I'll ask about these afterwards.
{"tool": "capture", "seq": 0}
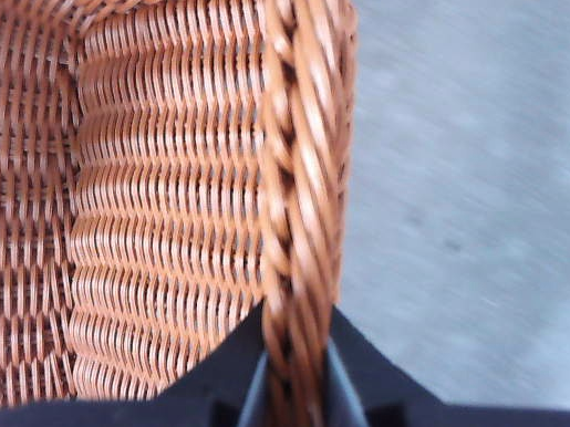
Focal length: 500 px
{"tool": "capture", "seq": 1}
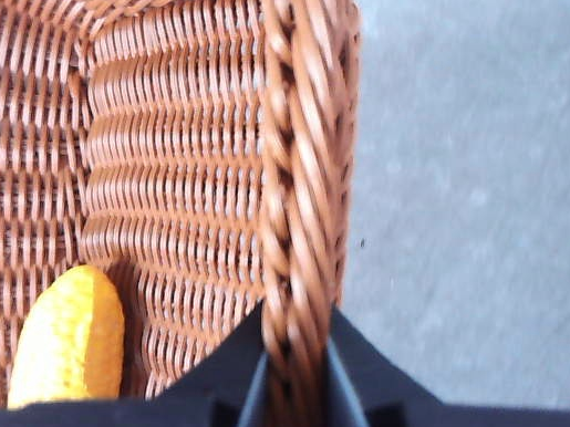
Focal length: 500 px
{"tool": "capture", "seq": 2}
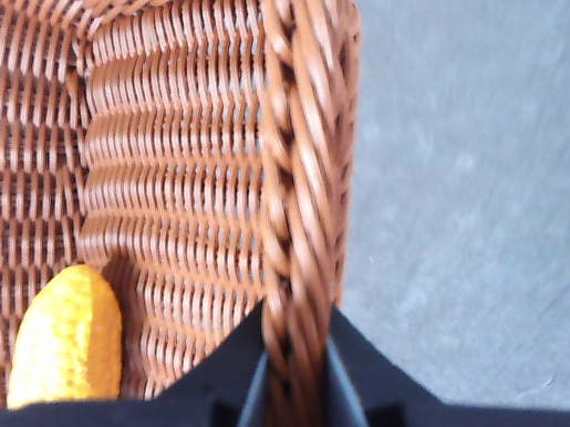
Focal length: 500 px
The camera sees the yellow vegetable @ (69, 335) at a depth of 188 mm.
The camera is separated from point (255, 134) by 176 mm.
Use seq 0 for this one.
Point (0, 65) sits 212 mm from the camera.
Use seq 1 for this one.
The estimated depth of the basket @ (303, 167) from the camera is 92 mm.
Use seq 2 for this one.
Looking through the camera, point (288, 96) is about 97 mm away.
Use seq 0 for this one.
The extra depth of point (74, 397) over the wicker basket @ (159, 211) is 38 mm.
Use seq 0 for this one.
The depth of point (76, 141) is 239 mm.
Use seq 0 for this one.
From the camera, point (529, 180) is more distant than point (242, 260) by 96 mm.
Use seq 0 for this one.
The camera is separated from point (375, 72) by 293 mm.
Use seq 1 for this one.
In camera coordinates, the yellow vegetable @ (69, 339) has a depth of 186 mm.
